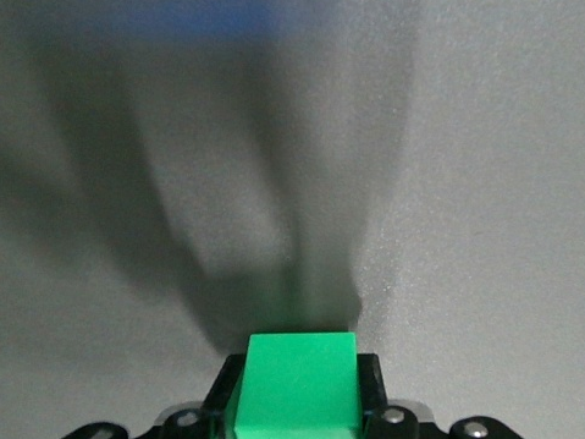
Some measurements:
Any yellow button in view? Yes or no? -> no
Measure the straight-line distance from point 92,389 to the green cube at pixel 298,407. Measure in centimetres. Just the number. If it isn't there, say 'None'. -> 7.8
